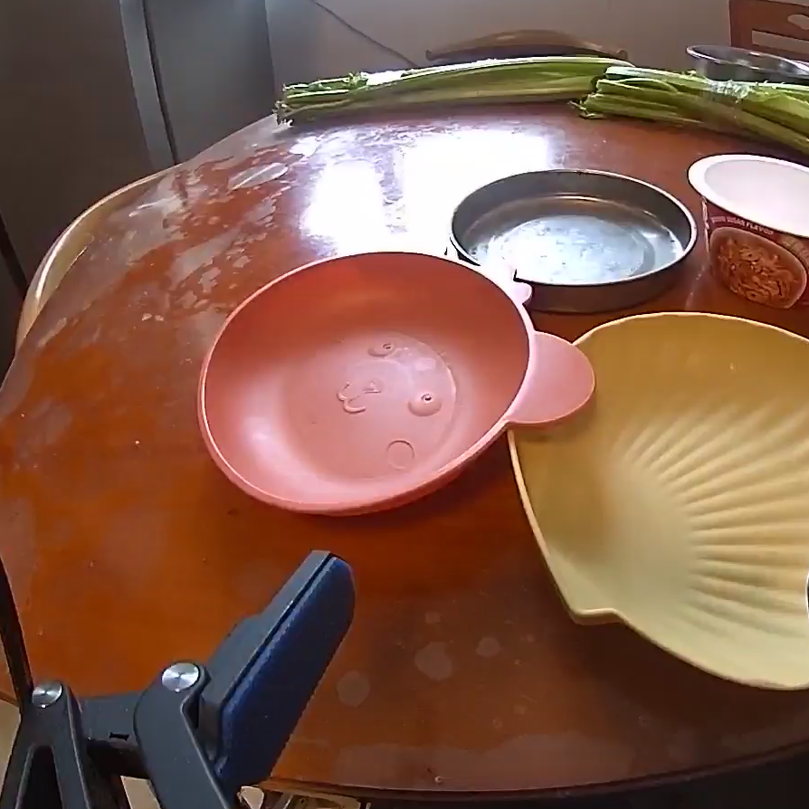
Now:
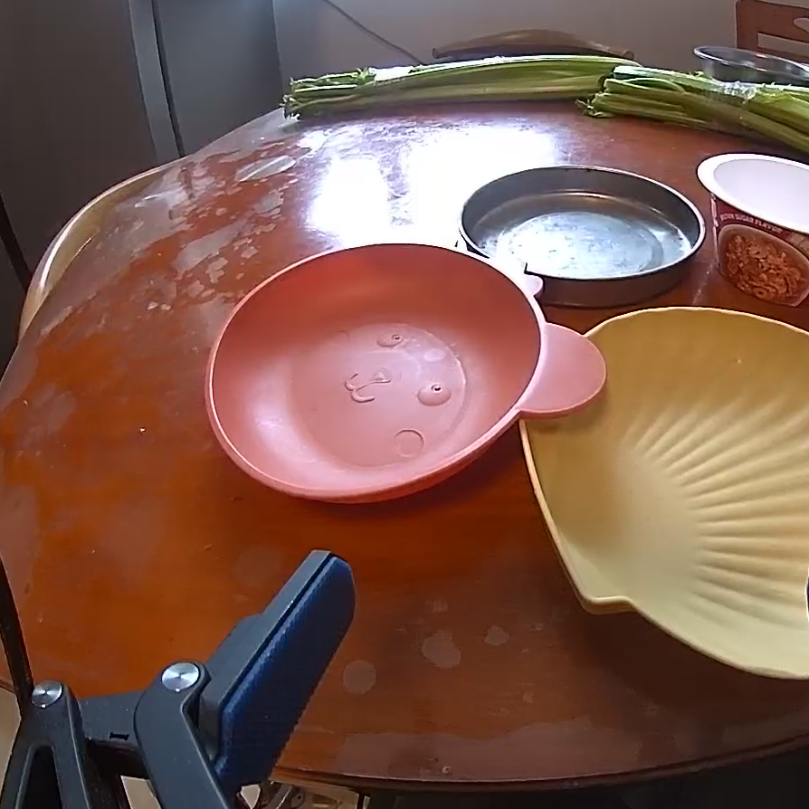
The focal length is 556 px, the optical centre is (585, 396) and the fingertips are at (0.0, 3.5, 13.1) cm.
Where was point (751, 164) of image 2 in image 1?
[744, 164]
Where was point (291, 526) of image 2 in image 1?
[286, 539]
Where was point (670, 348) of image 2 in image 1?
[661, 355]
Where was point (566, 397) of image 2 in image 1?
[554, 407]
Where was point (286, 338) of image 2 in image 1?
[279, 349]
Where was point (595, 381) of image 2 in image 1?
[584, 390]
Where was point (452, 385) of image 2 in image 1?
[442, 395]
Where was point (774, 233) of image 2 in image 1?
[765, 235]
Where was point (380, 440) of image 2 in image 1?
[372, 451]
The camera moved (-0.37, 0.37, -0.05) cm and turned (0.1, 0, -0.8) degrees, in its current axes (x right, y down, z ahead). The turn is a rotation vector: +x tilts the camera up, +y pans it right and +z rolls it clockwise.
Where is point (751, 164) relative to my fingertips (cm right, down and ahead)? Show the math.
Same point in image 1: (744, 164)
Lens distortion: too large to triangulate
Depth ≈ 30.5 cm
Right of the camera ≈ 10.0 cm
Down from the camera ≈ -14.0 cm
Offset = (right, down, depth) - fingertips = (10.0, -14.0, 30.5) - (0.0, 3.5, 13.1) = (10.0, -17.5, 17.4) cm
Between the fingers? no
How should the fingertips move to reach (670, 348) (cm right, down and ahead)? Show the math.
Same point in image 1: (661, 355)
Lens distortion: small
With the camera's turn undone = (661, 355) rotated by (-0.1, 0, 0.8) degrees = (662, 357)
Disparity in y = 357 - 348 = 9 px, too small to triangulate
Depth ≈ 22.3 cm
Right of the camera = (x - centre x) * depth / focal length = (670 - 585) * 22.3 / 556 = 3.4 cm
Down from the camera = (y - centre y) * depth / focal length = (348 - 396) * 22.3 / 556 = -1.9 cm
Offset = (right, down, depth) - fingertips = (3.4, -1.9, 22.3) - (0.0, 3.5, 13.1) = (3.4, -5.4, 9.2) cm
Between the fingers? no
